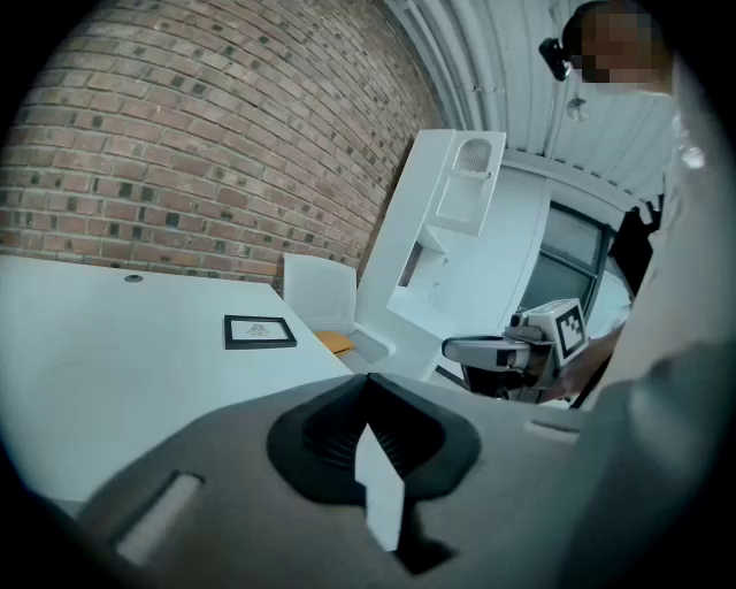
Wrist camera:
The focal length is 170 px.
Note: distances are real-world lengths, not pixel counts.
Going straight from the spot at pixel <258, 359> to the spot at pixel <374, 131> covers 111.0 cm.
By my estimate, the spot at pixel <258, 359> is 28.6 cm from the camera.
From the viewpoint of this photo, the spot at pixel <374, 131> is 73.4 cm away.
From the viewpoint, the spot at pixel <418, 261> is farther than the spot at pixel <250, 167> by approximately 108.0 cm.
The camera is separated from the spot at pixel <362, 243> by 105.8 cm.
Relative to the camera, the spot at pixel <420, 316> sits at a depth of 106.9 cm.
